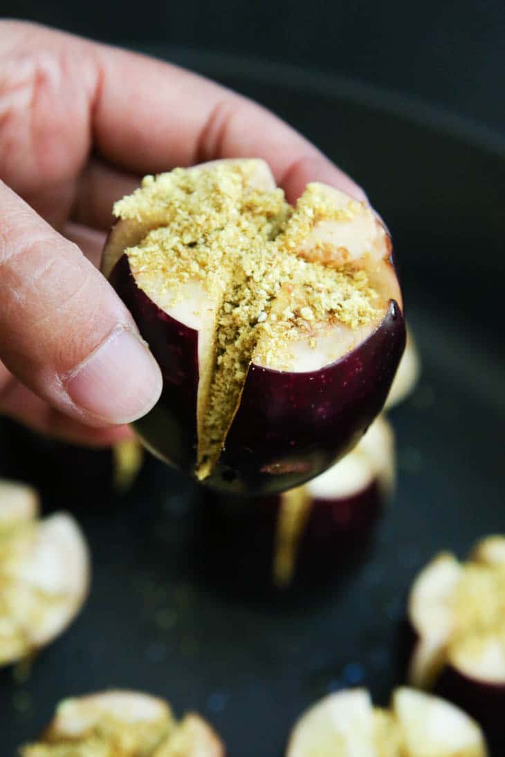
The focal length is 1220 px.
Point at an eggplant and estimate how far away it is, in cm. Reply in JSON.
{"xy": [256, 321], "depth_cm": 18.9}
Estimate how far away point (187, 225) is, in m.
0.194
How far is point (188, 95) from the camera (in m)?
0.256
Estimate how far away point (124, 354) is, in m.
0.186
